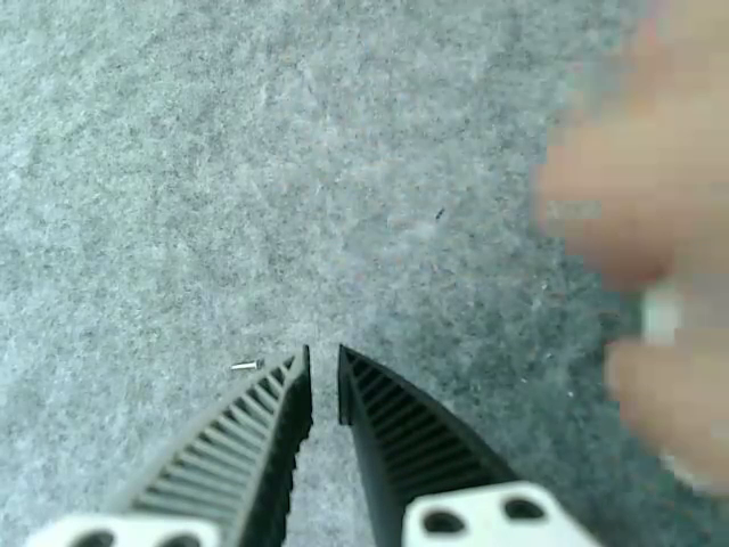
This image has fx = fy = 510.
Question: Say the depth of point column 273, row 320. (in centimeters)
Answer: 16.0 cm

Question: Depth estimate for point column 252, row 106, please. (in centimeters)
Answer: 17.9 cm

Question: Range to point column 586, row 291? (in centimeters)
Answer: 14.0 cm

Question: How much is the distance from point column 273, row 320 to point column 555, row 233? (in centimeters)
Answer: 8.7 cm

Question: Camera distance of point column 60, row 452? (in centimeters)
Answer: 16.9 cm

